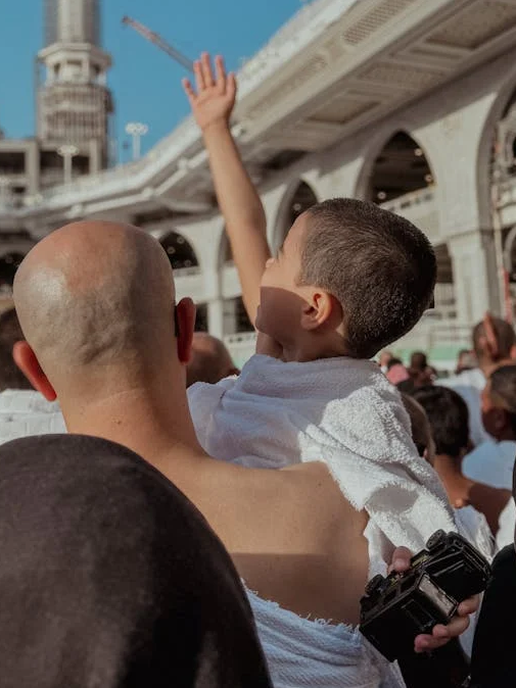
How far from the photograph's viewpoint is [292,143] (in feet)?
70.1

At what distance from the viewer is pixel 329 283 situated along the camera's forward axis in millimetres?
1433

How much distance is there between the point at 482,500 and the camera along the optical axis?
3.03 meters

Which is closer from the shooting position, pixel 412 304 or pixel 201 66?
pixel 412 304

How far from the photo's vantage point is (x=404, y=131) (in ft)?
66.1

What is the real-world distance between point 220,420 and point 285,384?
12 centimetres

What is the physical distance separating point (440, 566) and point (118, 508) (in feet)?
1.67

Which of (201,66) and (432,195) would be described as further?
(432,195)

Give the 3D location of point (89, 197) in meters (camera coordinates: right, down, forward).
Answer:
(-6.29, -5.47, 29.80)

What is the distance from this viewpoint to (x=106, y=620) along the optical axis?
25.3 inches

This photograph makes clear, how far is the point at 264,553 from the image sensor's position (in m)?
1.10

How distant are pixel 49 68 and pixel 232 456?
61.5m

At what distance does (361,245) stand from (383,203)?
24595 millimetres

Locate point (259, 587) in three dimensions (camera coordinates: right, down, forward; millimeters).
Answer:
(1, 322, 1105)

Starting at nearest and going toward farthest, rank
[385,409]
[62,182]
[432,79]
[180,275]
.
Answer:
[385,409]
[432,79]
[180,275]
[62,182]

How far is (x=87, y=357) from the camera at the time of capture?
3.66 feet

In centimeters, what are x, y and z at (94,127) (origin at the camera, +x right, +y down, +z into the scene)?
(-1110, -1473, 5387)

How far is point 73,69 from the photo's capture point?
56101 millimetres

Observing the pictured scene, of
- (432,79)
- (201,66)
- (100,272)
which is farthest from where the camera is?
(432,79)

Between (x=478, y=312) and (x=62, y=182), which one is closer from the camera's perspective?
(x=478, y=312)

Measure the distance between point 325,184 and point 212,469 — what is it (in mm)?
22140

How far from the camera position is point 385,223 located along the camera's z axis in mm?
1452

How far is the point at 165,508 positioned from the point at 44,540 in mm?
101
